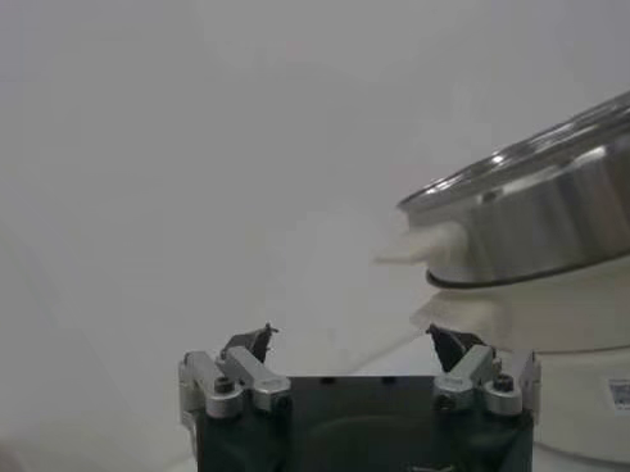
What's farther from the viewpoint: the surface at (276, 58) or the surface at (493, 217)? The more distant is the surface at (276, 58).
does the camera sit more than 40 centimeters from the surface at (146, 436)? Yep
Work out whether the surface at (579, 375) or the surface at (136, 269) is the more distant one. The farther one is the surface at (136, 269).
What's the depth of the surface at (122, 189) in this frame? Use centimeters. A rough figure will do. Roughly 59 centimeters from the viewpoint.
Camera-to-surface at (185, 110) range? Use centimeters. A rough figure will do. I'd say 60 centimeters.
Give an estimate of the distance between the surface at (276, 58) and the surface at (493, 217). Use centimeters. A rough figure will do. Looks like 46 centimeters.
